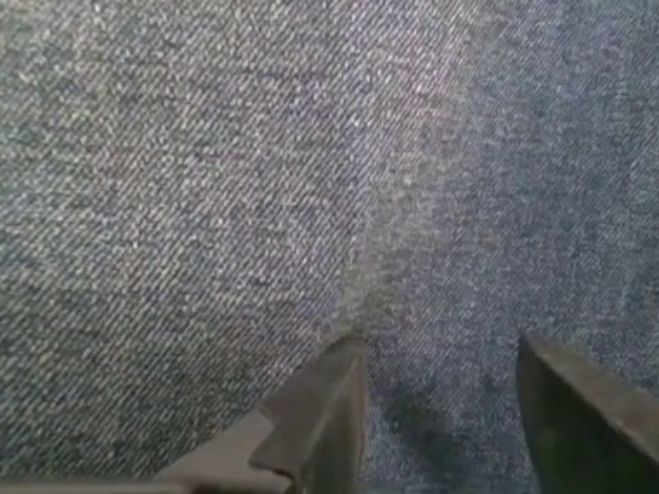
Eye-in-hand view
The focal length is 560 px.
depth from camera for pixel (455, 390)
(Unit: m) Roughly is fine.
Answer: 0.11 m
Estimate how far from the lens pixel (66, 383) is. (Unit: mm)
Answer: 99 mm
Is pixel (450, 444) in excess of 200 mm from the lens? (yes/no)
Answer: No
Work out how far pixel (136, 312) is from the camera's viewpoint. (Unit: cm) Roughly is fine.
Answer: 10 cm
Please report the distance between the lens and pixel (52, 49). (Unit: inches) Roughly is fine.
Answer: 4 in
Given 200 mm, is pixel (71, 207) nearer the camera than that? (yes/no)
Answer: Yes
